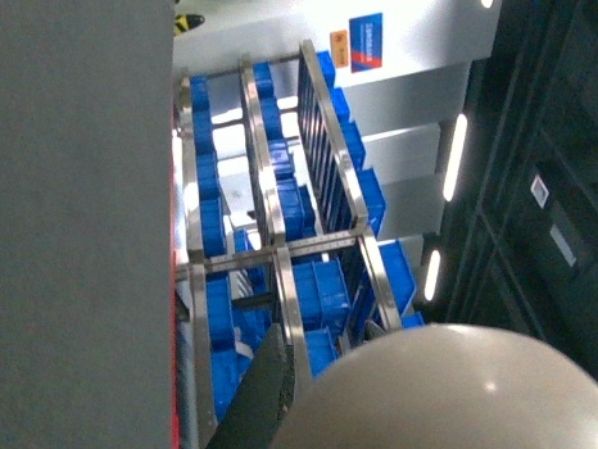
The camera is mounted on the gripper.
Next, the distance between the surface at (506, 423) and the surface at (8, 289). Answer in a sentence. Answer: My estimate is 0.345 metres.
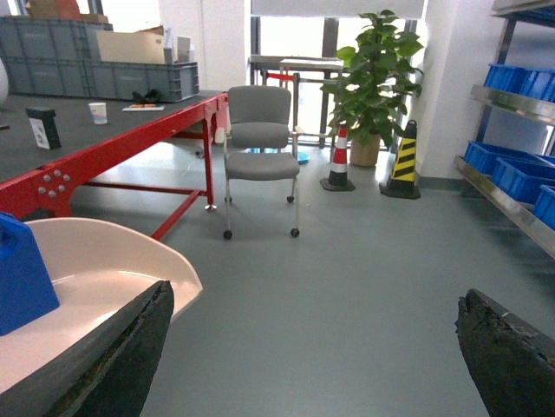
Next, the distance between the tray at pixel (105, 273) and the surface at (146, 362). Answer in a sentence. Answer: My estimate is 0.285 metres.
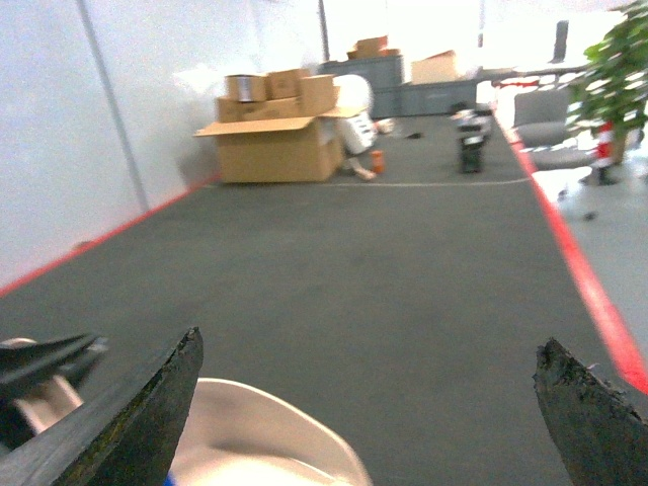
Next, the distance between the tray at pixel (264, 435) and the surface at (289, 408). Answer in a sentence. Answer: My estimate is 0.037 metres.
